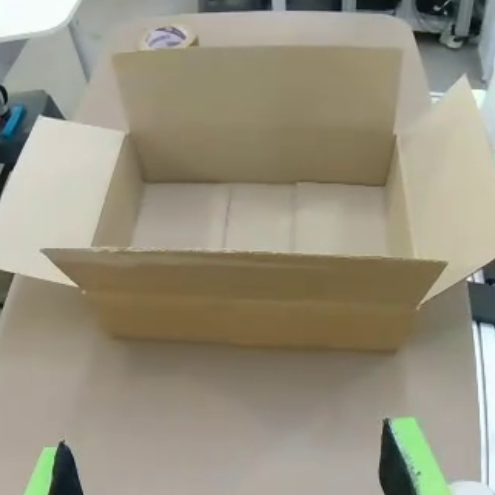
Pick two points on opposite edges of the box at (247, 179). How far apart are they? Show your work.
True size: about 33.7 cm
Opposite edges: (241, 343), (253, 46)
Size in pixels = sqrt((253 - 241)^2 + (343 - 46)^2) = 297 px
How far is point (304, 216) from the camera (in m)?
0.723
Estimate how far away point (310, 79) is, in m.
0.613
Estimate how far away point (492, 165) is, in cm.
47.1
